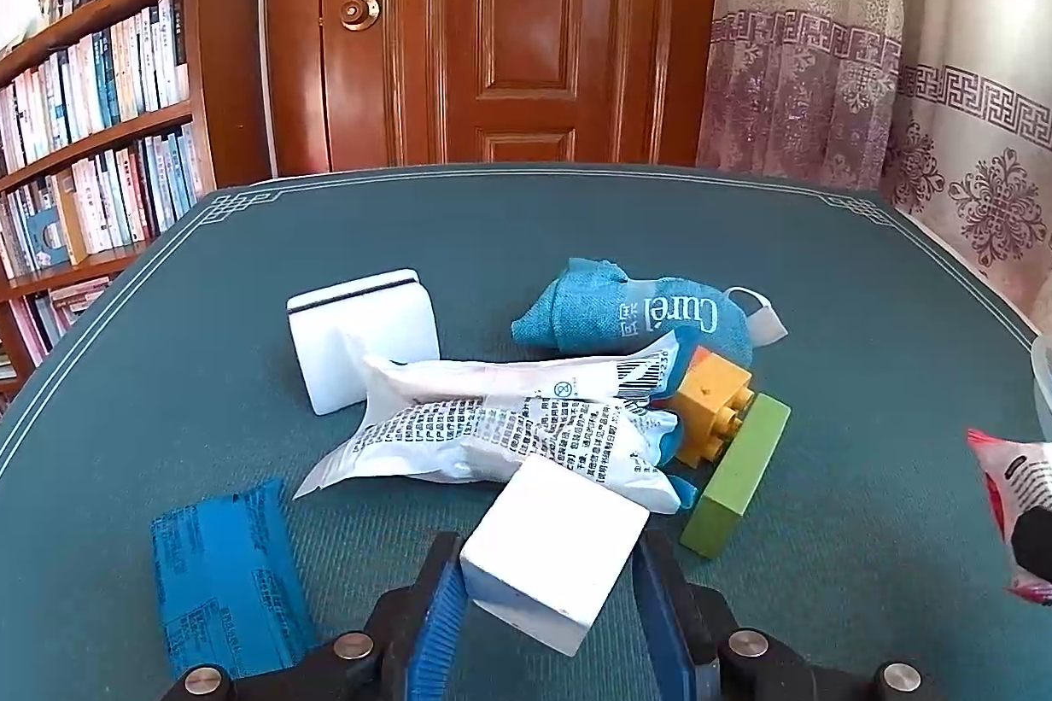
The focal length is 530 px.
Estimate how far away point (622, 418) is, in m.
0.162
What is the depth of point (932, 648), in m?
0.136
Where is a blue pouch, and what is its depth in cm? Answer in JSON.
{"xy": [592, 310], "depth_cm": 22.1}
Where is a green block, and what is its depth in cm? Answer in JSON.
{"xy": [733, 483], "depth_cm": 15.8}
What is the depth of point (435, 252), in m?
0.329
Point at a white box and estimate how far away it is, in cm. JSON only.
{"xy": [544, 560], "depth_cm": 10.1}
